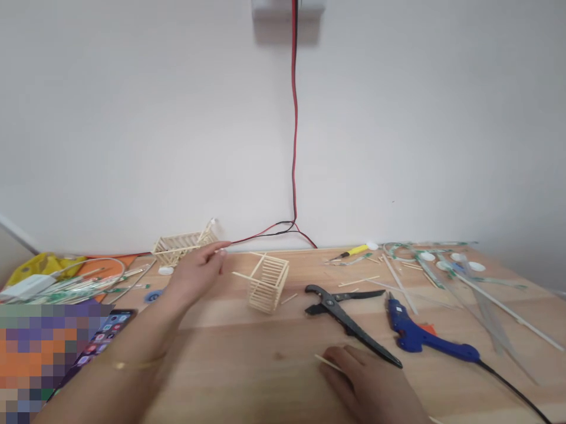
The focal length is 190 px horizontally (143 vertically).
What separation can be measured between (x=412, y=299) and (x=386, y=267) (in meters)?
0.100

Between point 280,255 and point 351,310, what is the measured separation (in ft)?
0.733

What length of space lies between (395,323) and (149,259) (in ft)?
1.892

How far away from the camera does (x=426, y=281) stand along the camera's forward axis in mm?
461

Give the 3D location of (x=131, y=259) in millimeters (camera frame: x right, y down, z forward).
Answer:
(-404, 168, 469)

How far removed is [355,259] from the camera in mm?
517

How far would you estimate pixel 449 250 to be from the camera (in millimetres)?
561

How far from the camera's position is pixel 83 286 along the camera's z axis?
1.234 ft

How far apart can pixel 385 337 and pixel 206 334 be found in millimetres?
312

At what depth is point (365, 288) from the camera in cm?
43.2

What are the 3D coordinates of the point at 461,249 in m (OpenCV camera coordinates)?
(0.507, 0.143, 0.571)

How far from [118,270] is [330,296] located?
50.3 centimetres

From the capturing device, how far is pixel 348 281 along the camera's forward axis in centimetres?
45.2

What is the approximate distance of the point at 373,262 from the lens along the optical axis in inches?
20.16

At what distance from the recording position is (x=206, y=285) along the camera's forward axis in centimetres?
24.8

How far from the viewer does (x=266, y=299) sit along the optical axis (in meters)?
0.331

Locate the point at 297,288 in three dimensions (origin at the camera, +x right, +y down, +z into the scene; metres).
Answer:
(0.031, 0.229, 0.425)
